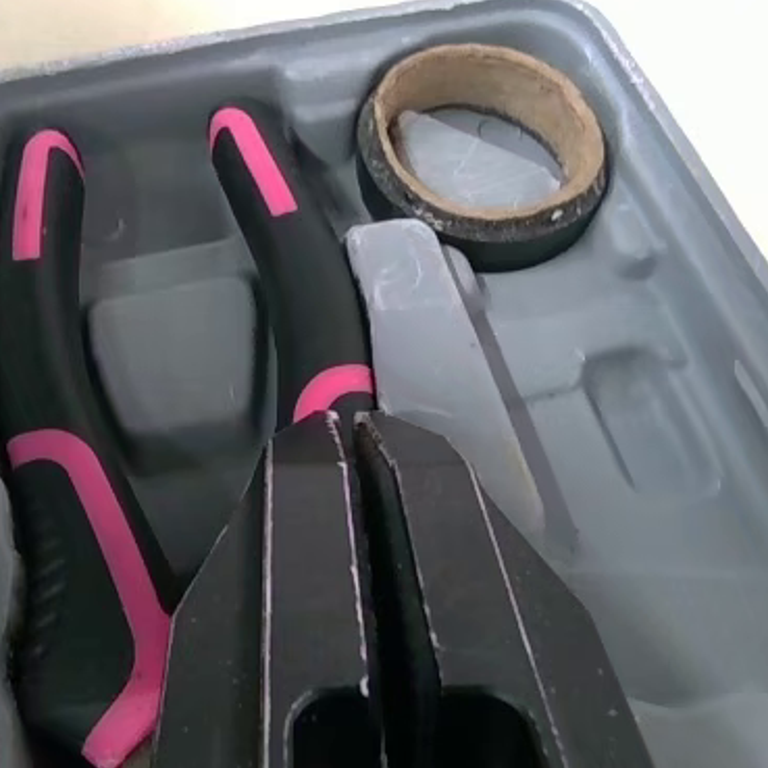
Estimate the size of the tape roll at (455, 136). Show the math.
Real size: about 3.9 cm
Opposite edges: (373, 92), (595, 211)
Size in the image = sqrt((595 - 373)^2 + (211 - 92)^2) = 252 px
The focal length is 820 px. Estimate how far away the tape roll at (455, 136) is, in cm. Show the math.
Distance = focal length * real size / size in the image = 820 * 3.9 / 252 = 12.7 cm
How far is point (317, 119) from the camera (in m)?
0.137
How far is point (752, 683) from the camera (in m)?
0.092
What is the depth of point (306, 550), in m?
0.066
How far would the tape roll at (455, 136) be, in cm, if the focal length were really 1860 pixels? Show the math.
Distance = focal length * real size / size in the image = 1860 * 3.9 / 252 = 28.8 cm
